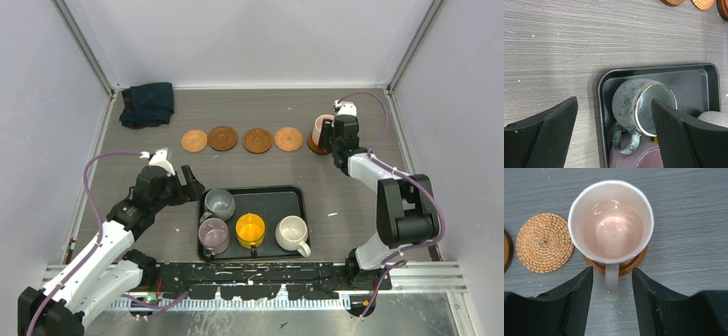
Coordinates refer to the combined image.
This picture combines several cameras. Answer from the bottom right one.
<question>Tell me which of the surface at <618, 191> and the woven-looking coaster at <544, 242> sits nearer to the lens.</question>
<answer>The surface at <618, 191>.</answer>
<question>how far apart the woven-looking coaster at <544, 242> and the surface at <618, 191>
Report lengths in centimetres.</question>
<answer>Around 16.1 cm.</answer>
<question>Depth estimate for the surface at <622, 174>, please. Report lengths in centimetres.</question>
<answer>Around 24.9 cm.</answer>
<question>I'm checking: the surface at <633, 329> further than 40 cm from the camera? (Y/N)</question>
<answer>N.</answer>
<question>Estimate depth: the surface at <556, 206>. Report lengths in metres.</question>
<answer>Around 0.251 m.</answer>
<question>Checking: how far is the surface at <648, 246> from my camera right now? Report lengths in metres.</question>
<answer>Around 0.230 m.</answer>
